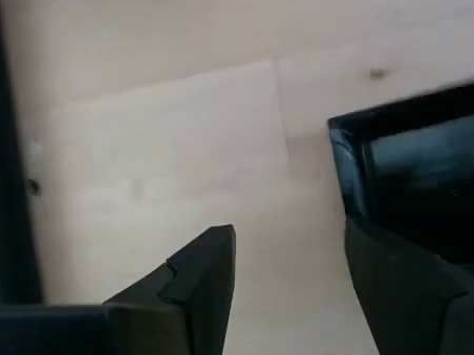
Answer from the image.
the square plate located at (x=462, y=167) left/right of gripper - Right
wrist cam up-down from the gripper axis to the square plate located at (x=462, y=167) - 1.8 cm up
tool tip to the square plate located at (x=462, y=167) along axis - 1.1 cm
